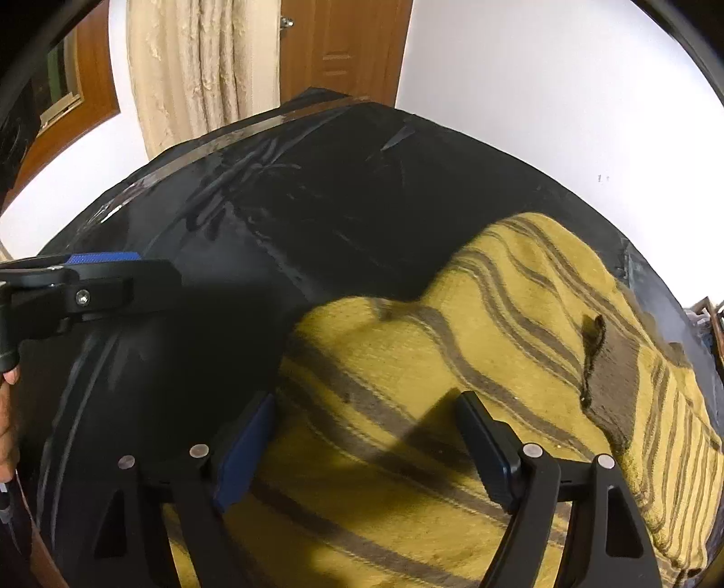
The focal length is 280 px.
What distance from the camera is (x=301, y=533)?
83mm

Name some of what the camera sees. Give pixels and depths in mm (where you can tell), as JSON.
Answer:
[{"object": "mustard-yellow knitted garment", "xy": [452, 362], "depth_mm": 116}, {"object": "brown wooden door", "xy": [343, 49]}, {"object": "cream textured curtain", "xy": [190, 68]}]

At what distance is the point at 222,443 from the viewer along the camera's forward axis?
0.07 metres

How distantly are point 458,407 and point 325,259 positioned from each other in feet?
0.36

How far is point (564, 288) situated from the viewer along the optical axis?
0.15 m

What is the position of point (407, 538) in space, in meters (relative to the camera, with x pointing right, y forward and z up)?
(0.017, 0.081, -0.090)

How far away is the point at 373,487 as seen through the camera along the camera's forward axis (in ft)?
0.30

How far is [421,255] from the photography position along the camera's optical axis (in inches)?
6.80

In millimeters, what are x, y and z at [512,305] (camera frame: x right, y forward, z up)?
(82, 140, 2)

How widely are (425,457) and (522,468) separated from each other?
4.2 centimetres

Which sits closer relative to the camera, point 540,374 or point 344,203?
point 540,374

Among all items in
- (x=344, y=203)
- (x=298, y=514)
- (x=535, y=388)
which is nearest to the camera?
(x=298, y=514)

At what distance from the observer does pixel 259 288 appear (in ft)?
0.50

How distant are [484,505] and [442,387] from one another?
57mm

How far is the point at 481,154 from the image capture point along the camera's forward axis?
0.903ft

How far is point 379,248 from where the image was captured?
171 millimetres

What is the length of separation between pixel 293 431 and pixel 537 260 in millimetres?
171
